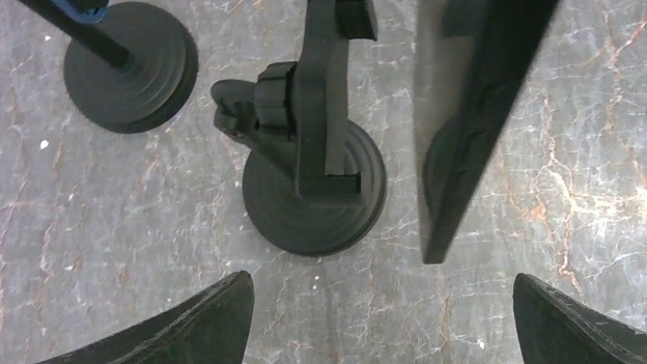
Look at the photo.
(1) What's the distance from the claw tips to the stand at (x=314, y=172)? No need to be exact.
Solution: 0.04 m
